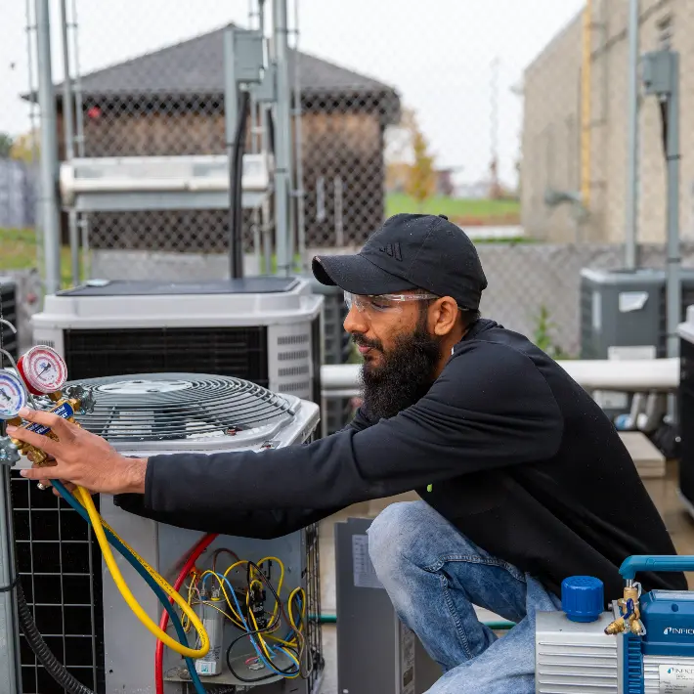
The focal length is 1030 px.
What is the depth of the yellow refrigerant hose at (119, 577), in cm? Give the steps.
Opposite edges: (74, 493), (209, 645)
Actual span ≈ 40.4 cm
Apparent span = sqrt((209 - 74)^2 + (645 - 493)^2) = 203 px
Depth = focal length * actual span / apparent span = 1030 * 40.4 / 203 = 205.0 cm
